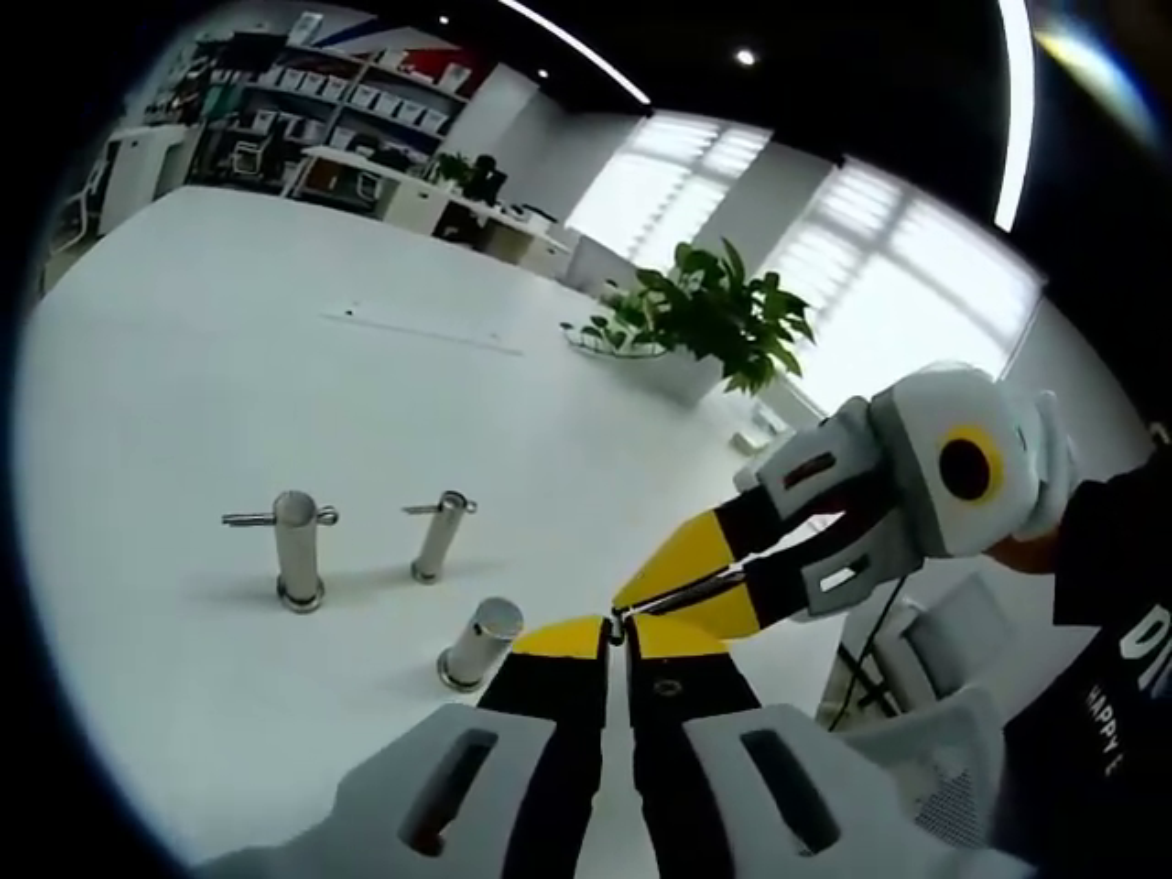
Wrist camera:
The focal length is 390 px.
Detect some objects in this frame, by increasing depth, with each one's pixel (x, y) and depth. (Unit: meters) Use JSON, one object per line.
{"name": "green potted plant", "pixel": [702, 323], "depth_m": 0.738}
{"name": "white desk", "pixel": [411, 202], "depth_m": 2.056}
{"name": "green potted plant", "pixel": [453, 171], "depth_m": 2.448}
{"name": "white chair", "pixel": [367, 185], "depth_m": 2.702}

